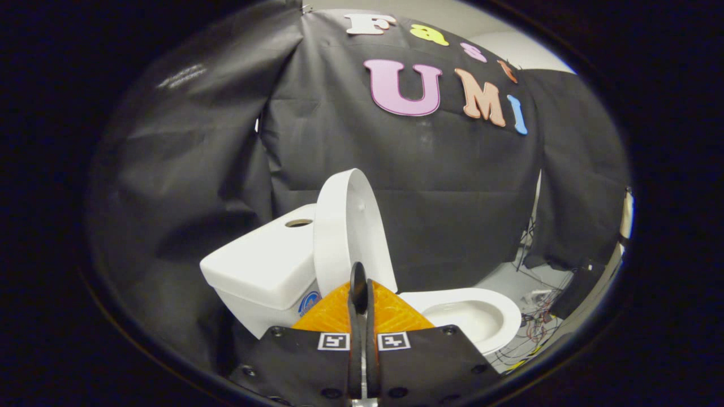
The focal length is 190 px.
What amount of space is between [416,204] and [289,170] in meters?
0.462

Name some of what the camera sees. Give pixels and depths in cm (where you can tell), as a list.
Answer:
- tank [266,265]
- open bowl [472,314]: 38.8 cm
- toilet lid [346,226]

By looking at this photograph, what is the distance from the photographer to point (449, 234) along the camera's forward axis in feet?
2.359

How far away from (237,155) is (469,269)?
3.566 feet

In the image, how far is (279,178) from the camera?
1.760ft

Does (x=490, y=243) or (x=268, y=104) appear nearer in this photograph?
(x=268, y=104)

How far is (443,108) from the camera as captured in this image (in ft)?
1.876

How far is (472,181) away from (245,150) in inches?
31.96

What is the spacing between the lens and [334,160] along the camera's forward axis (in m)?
0.582

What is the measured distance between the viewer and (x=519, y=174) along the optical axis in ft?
2.346

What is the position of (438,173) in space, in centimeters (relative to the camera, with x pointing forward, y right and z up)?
(64.2, 26.5, 15.8)

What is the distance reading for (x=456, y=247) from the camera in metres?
0.747

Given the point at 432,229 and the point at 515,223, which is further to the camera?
the point at 515,223

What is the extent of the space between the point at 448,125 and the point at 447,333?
2.466ft

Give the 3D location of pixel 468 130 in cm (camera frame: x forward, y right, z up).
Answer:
(61.5, 42.0, 38.0)

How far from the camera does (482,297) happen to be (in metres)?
0.391

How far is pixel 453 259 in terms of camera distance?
764 millimetres

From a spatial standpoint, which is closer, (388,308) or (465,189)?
(388,308)
